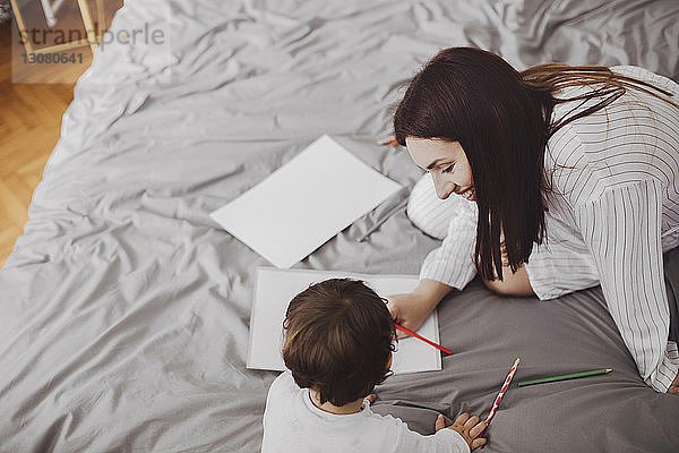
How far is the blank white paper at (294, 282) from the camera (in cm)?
119.8
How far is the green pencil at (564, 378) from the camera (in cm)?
108.7
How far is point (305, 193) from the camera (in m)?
1.394
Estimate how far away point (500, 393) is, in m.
1.070
